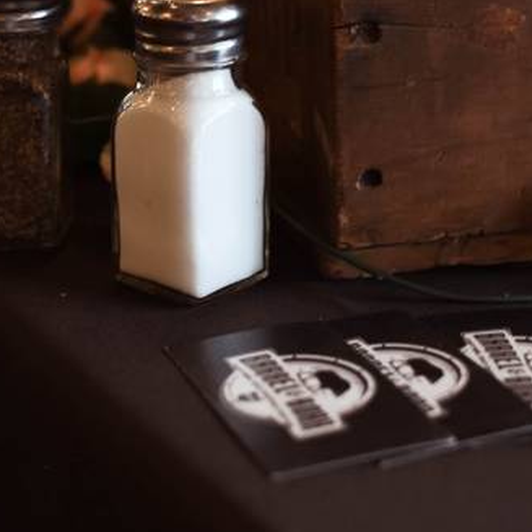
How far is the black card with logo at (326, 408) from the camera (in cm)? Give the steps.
Endpoints: (166, 350), (453, 443)
True size ~ 13.2 cm
Size in pixels = sqrt((453 - 166)**2 + (443 - 350)**2) = 302 px
Focal length ~ 1550 px
Distance from the camera = focal length * true size / size in pixels = 1550 * 13.2 / 302 = 67.7 cm
